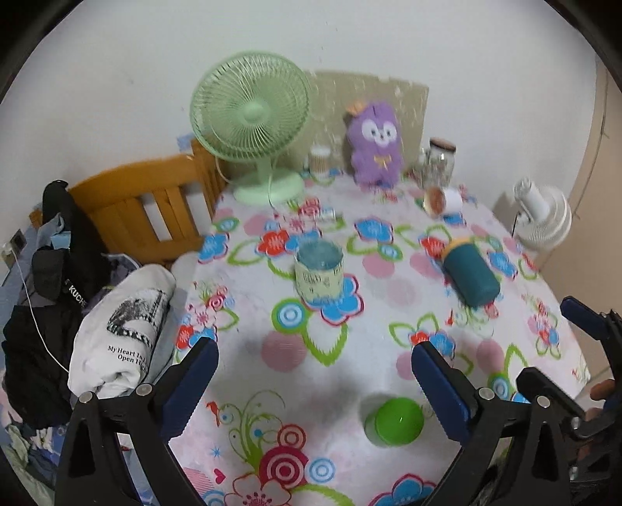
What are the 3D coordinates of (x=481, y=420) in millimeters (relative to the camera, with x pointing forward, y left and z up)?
(52, -55, -48)

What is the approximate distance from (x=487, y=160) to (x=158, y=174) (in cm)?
105.8

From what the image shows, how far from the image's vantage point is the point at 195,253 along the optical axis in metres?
0.665

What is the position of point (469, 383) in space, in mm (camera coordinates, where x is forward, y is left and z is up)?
(71, -61, -44)

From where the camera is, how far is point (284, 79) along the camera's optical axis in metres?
0.300

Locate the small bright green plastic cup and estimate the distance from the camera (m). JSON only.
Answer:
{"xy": [395, 422], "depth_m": 0.178}

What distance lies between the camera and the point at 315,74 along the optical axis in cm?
43.4

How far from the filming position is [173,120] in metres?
0.451

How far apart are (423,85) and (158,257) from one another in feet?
3.307

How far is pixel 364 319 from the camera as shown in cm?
31.0

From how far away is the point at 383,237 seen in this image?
42.5cm

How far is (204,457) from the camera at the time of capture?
182 mm

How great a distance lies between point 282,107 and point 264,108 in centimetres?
3.3

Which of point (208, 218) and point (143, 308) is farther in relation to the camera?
point (208, 218)

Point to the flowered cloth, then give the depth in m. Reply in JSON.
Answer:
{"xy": [389, 296], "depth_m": 0.335}

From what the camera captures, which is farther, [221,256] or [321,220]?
[321,220]

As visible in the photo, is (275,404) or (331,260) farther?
(331,260)

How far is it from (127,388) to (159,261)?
548mm

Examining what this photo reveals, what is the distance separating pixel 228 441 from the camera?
0.655 ft
